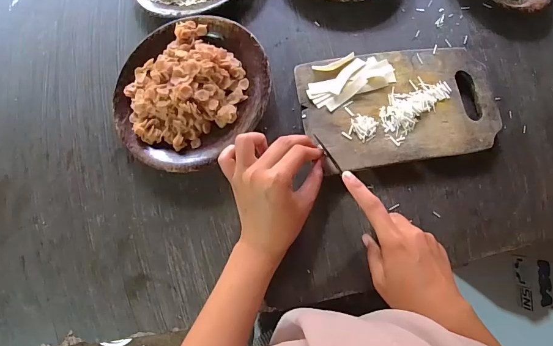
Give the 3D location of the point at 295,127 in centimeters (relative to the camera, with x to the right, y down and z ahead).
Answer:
(2.2, -5.2, 42.6)

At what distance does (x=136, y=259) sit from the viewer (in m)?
0.42

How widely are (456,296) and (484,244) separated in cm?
12.9

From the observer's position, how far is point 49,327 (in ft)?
1.37

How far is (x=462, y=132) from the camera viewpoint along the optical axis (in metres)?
0.40

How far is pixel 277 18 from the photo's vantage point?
44.8cm

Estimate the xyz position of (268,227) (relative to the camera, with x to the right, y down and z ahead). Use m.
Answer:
(-0.007, 0.052, 0.357)

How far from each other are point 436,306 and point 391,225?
0.276 ft

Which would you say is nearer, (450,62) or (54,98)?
(450,62)

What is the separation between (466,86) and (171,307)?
451mm

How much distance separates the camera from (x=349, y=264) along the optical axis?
15.96 inches

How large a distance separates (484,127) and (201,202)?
34.4 centimetres

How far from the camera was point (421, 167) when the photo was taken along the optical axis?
1.359 ft

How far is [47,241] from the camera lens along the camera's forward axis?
1.422 feet

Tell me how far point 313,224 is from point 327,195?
0.04m

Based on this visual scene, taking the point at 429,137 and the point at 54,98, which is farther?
the point at 54,98

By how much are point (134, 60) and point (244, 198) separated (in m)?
0.23

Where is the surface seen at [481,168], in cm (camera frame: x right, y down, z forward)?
(24.7, -1.4, 40.9)

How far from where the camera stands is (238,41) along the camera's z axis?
424 millimetres

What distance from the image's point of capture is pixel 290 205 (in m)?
0.35

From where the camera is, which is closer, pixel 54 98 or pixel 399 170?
pixel 399 170
